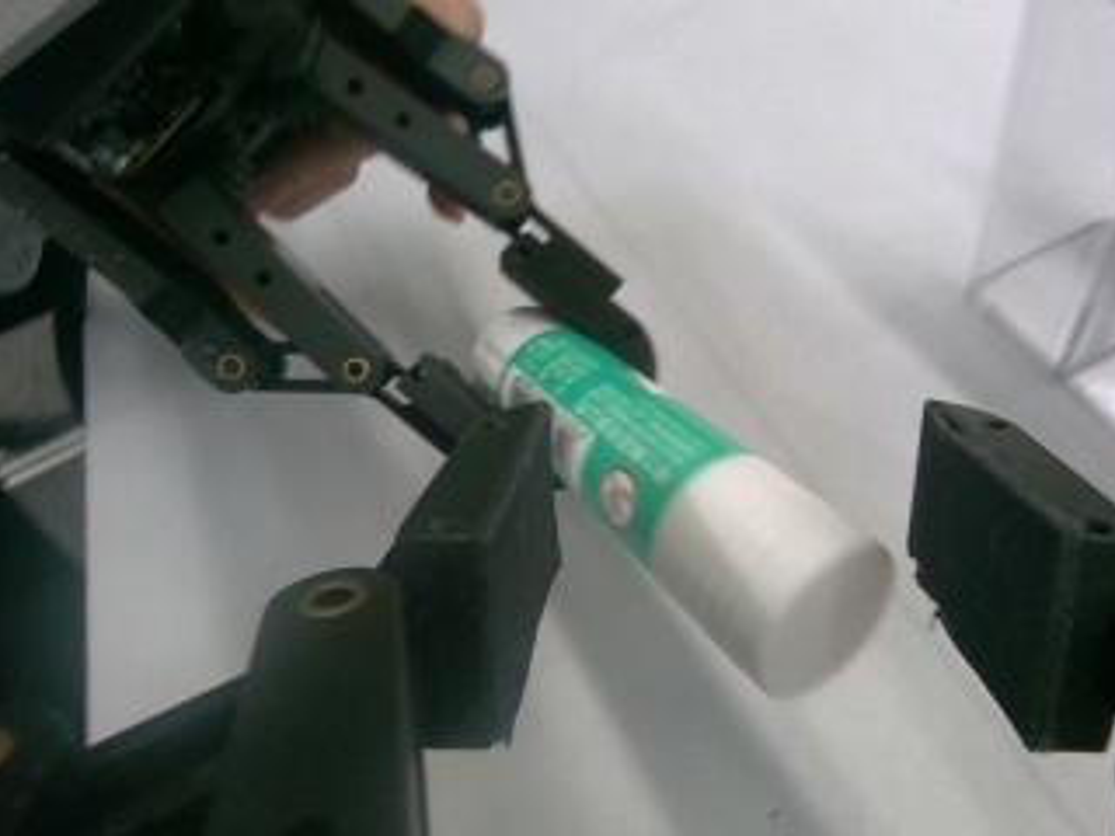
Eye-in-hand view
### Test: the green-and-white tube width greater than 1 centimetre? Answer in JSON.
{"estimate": true}

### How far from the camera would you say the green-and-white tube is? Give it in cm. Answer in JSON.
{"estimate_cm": 10.6}

